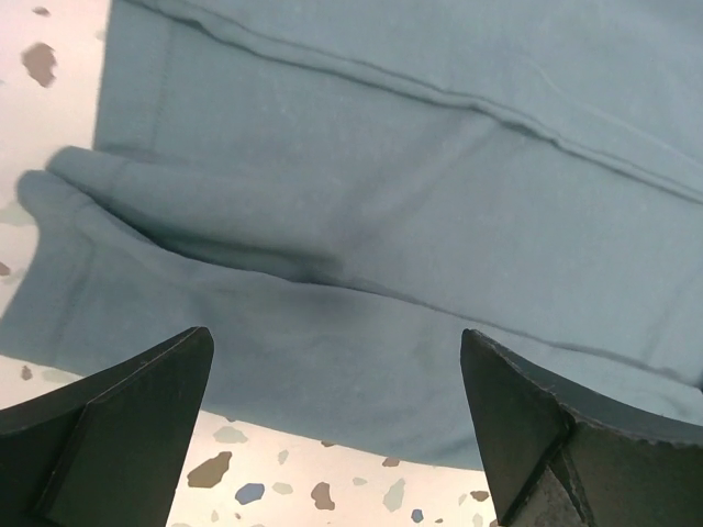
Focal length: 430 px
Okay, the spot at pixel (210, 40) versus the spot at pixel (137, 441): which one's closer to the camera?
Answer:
the spot at pixel (137, 441)
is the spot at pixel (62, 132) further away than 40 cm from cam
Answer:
no
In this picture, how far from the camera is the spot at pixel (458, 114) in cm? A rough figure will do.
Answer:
~22 cm
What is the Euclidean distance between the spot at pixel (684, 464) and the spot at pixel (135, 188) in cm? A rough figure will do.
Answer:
~19 cm
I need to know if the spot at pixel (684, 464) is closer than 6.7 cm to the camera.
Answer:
yes
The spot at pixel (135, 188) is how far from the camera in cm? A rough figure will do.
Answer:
~17 cm
